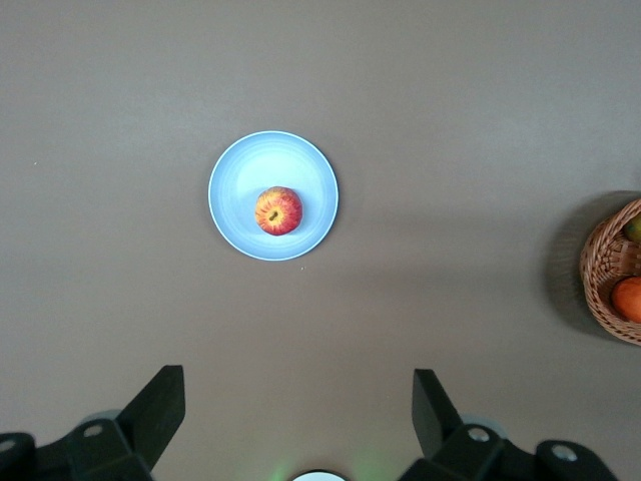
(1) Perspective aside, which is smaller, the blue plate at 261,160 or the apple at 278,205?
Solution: the apple
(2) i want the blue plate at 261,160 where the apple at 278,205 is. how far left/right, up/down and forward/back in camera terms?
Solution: right: 0.032 m; down: 0.074 m; back: 0.043 m
